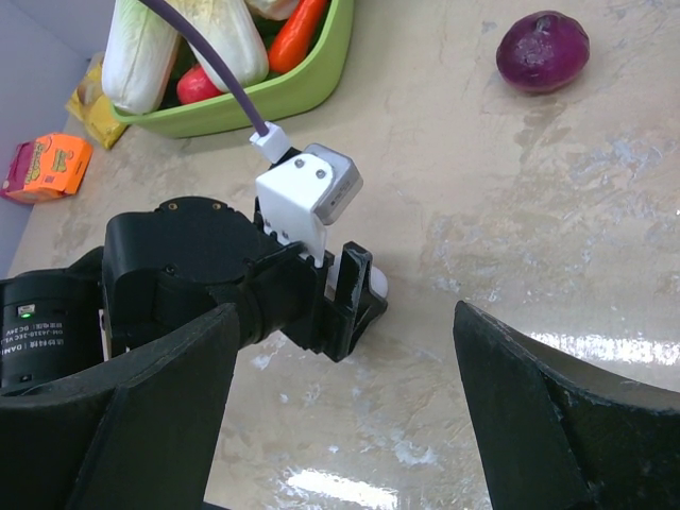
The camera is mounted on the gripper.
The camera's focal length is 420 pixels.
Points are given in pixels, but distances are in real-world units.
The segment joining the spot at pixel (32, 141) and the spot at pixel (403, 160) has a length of 68 cm.
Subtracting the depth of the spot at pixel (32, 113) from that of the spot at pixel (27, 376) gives -58 cm.
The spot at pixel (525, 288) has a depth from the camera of 35 cm.
